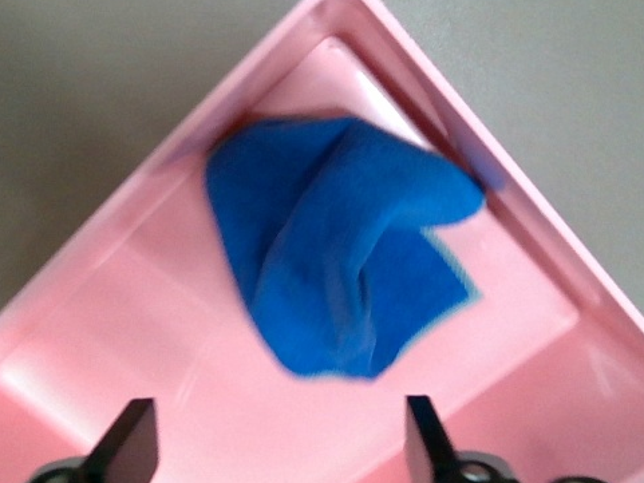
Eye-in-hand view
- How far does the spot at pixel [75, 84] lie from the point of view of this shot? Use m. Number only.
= 0.266
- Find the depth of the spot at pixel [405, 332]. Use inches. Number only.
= 11.9
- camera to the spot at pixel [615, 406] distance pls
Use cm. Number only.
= 26.1
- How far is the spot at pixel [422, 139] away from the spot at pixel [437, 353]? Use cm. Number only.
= 13.0
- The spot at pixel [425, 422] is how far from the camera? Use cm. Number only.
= 13.6
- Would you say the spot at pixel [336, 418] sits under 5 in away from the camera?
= No
